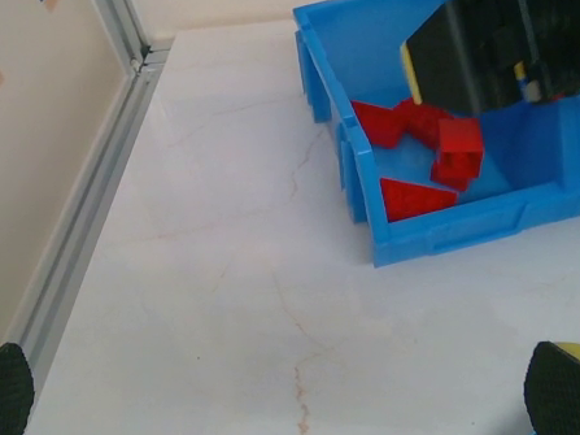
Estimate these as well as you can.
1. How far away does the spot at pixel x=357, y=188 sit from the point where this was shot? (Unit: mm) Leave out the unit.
395
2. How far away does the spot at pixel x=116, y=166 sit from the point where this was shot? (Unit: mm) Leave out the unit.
547
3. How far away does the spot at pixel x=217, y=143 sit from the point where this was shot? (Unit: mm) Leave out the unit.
529
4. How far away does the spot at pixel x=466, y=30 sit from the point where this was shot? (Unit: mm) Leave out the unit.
247
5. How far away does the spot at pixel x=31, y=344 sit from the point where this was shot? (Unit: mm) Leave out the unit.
426
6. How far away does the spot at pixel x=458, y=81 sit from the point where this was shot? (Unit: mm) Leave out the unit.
258
